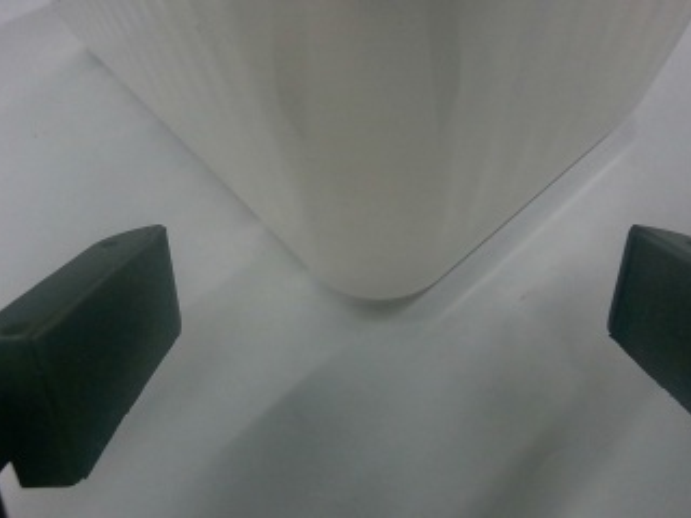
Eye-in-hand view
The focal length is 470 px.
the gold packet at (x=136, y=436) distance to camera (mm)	Gold packet not found.
distance camera to the bin at (x=391, y=152) (mm)	76
pixel (x=238, y=206) depth (mm)	161
